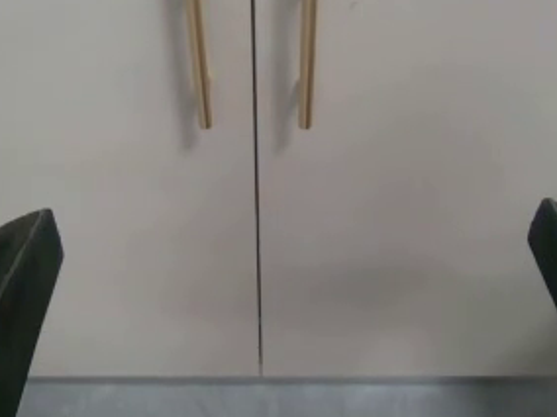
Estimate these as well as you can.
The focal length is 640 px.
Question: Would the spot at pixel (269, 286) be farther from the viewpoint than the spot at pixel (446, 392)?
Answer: nope

